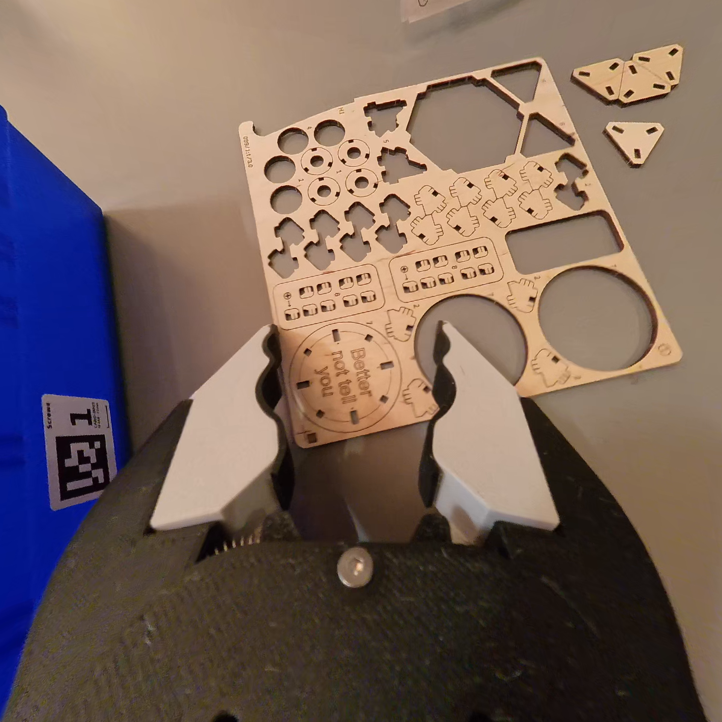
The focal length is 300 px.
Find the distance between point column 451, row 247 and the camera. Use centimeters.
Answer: 15.7 centimeters
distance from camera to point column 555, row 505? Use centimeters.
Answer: 6.4 centimeters
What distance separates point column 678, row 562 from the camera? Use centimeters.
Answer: 12.6 centimeters
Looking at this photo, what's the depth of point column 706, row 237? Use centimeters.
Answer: 15.4 centimeters
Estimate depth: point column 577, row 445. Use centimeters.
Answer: 13.7 centimeters
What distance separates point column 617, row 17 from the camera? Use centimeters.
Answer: 18.4 centimeters
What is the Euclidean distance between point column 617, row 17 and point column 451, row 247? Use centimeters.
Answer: 18.7 centimeters
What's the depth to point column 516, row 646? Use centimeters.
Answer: 4.2 centimeters
